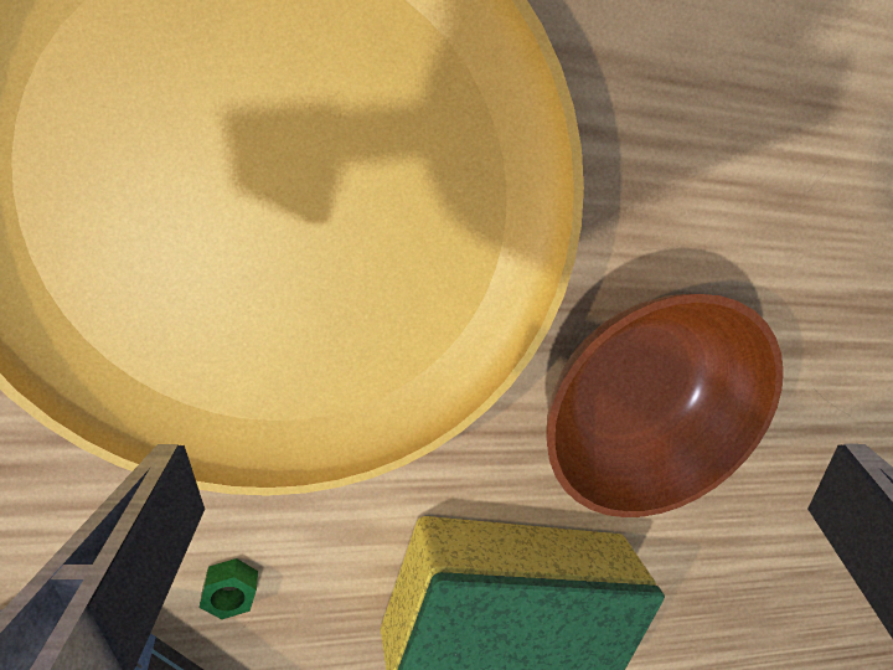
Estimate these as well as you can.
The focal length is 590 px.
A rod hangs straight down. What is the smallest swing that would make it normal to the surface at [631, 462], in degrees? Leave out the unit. 45
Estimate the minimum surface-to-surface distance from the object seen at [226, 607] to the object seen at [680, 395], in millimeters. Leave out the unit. 124
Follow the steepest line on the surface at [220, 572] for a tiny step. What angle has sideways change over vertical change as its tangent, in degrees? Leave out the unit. 0
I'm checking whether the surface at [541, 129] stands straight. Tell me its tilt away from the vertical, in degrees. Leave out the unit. 49
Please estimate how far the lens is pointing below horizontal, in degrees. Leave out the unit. 63
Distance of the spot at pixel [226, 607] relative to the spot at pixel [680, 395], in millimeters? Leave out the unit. 202
